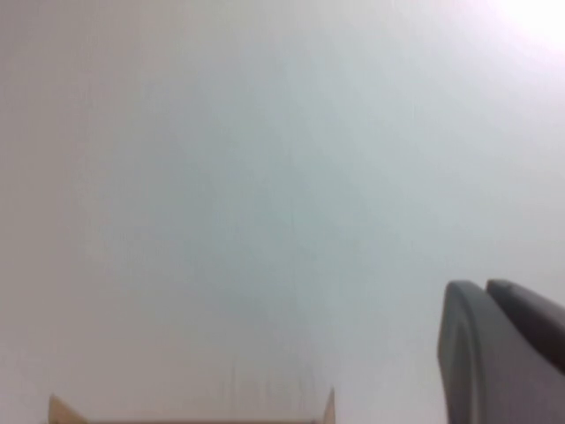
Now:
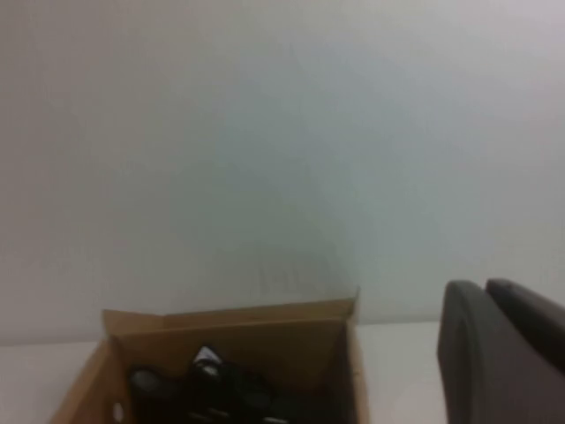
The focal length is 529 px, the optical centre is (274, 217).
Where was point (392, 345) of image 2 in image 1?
out of view
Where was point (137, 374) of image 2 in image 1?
out of view
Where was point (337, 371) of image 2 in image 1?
out of view
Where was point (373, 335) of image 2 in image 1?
out of view
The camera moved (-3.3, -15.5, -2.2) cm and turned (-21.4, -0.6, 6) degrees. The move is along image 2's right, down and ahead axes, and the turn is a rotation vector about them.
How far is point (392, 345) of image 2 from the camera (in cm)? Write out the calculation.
Same point in image 1: out of view, so can't triangulate
Depth by eye ~ 78.6 cm
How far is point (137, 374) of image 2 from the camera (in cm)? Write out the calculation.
Same point in image 1: out of view, so can't triangulate
Depth by eye ~ 65.7 cm
